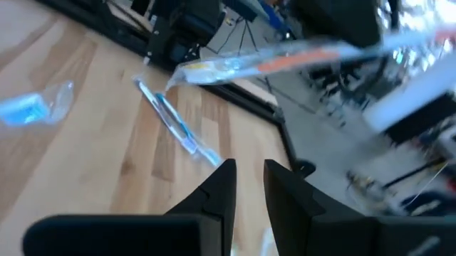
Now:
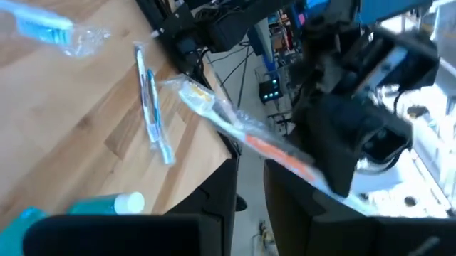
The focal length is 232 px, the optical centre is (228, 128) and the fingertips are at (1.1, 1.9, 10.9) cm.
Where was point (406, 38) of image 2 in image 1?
out of view
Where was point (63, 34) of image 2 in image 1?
[37, 108]
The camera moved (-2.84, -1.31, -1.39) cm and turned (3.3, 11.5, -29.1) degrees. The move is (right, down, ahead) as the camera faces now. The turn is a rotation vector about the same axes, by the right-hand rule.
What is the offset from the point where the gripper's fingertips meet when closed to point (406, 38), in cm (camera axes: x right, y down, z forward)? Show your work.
In image 1: out of view, so can't triangulate
Estimated depth: about 16.0 cm
Right of the camera: about 12.5 cm
Down from the camera: about -6.3 cm
Offset = (right, down, depth) - fingertips = (12.5, -6.3, 16.0) - (1.1, 1.9, 10.9) = (11.4, -8.2, 5.1) cm
Between the fingers? no
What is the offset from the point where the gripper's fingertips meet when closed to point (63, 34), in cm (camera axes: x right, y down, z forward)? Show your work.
In image 1: (37, 108)
Lens distortion: small
With the camera's turn undone = (37, 108) rotated by (-3.3, -11.5, 29.1) degrees = (-11, -2)
Disparity in x = -11 - 63 = -74 px
Pixels from centre = -11 - 228 = -239 px
Depth = (focal length * move right - pixels from centre * move ahead) / disparity = (232 * (-2.84) - (-239) * (-1.39)) / (-74) = (-658.88 - 332.21) / (-74) = -991.09 / (-74) = 13.4 cm
Right of the camera = (x - centre x) * depth / focal length = (63 - 228) * 13.4 / 232 = -9.5 cm
Down from the camera = (y - centre y) * depth / focal length = (34 - 128) * 13.4 / 232 = -5.4 cm
Offset = (right, down, depth) - fingertips = (-9.5, -5.4, 13.4) - (1.1, 1.9, 10.9) = (-10.6, -7.3, 2.5) cm
Between the fingers? no
